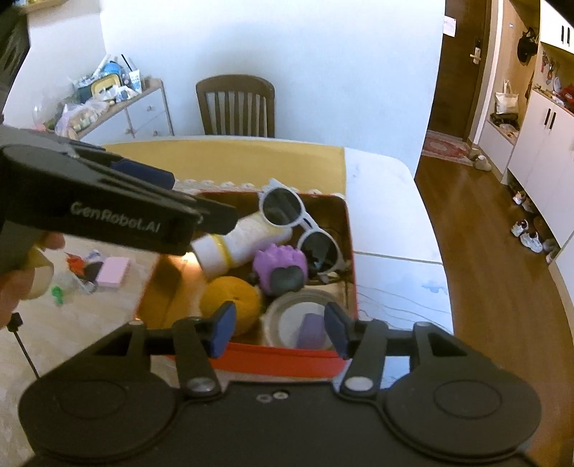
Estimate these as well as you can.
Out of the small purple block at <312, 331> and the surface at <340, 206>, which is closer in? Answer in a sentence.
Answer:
The small purple block at <312, 331> is in front.
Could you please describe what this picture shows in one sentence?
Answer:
A black gripper reaches over a table in a room, where an open box holds sunglasses and several small items, with a chair, a door and white cabinets in the background.
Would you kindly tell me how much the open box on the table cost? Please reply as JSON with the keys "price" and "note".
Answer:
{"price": null, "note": "Sorry, the price of the box can't be told from the photo."}
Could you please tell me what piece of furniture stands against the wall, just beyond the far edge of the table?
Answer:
A wooden chair with a slatted back
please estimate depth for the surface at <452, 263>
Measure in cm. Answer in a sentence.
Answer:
It's roughly 120.9 cm from the lens.
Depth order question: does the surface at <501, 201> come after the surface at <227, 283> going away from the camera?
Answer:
yes
